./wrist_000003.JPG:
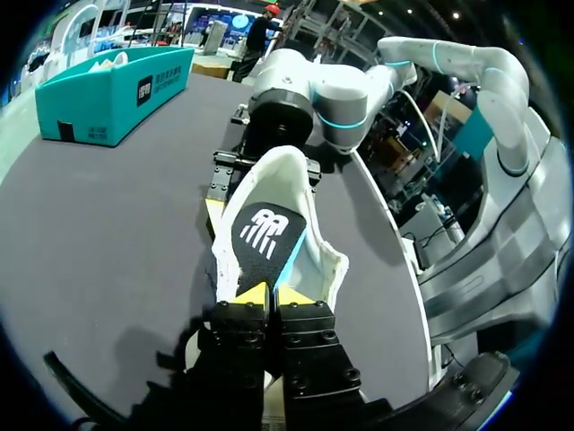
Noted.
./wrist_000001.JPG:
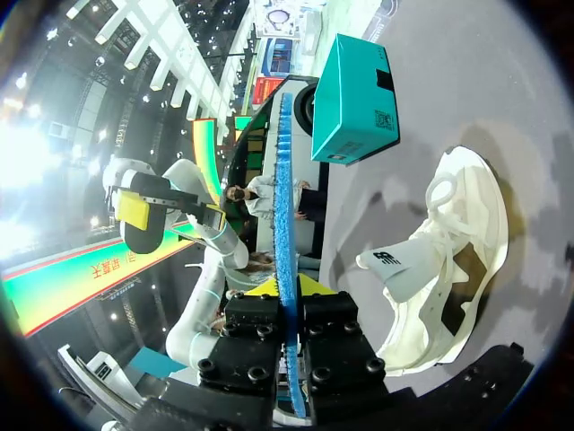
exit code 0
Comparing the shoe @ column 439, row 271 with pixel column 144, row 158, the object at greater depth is pixel column 144, row 158.
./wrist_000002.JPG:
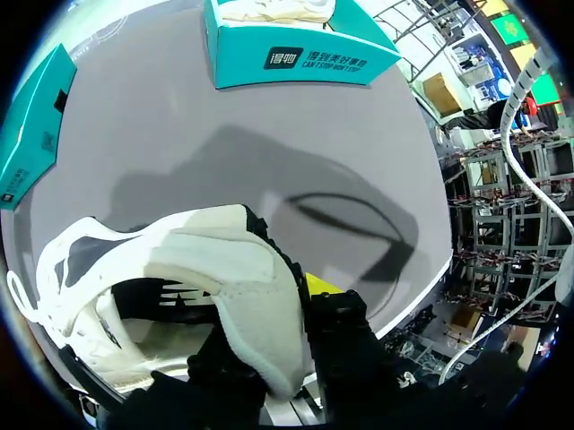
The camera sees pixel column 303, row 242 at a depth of 31.1 centimetres.
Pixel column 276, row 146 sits 30.4 centimetres from the camera.
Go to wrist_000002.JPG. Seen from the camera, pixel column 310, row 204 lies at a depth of 31.9 centimetres.
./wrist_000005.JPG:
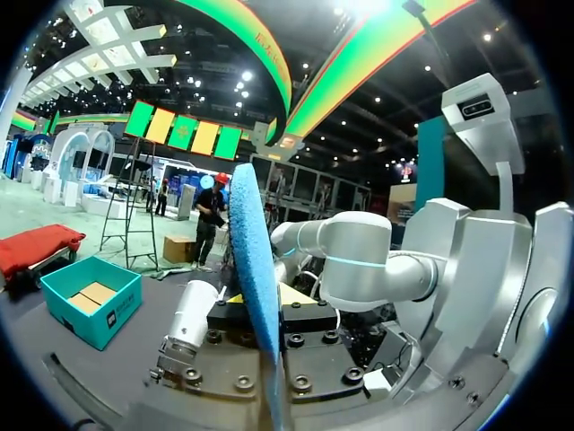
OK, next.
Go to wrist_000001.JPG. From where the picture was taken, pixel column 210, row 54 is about 560.1 centimetres away.
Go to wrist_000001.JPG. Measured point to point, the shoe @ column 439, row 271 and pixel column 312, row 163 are 260.6 centimetres apart.
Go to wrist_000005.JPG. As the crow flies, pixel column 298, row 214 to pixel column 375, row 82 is 436.2 centimetres.
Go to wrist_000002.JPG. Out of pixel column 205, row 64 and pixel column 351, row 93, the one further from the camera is pixel column 351, row 93.
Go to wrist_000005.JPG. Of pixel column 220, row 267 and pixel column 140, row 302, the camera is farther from pixel column 220, row 267.
